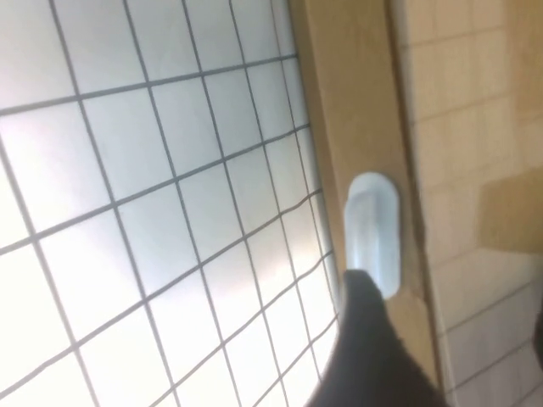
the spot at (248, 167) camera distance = 0.321 metres
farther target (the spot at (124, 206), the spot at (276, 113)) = the spot at (276, 113)
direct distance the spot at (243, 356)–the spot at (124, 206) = 0.123 metres
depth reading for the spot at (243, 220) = 0.314 metres
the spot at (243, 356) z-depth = 0.308 metres
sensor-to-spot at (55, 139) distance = 0.218 metres
